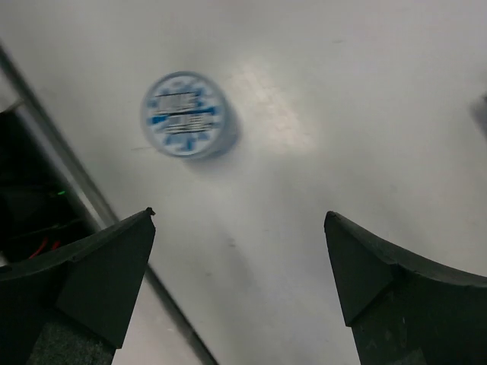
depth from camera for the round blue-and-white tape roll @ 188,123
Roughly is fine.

22 centimetres or so.

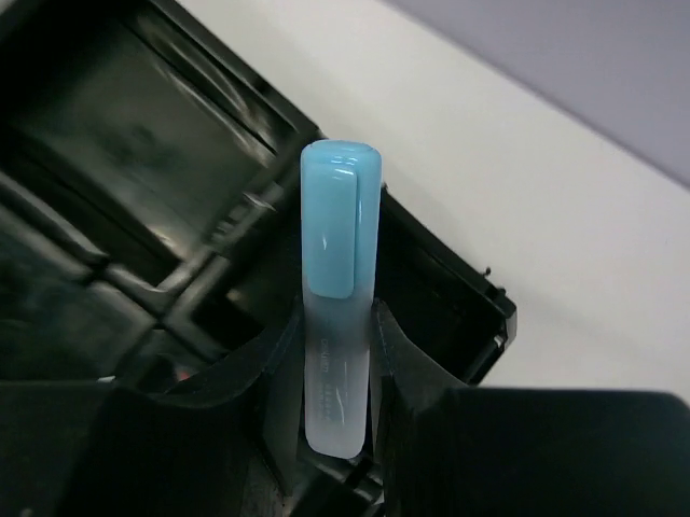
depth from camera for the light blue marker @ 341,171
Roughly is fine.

12 centimetres or so.

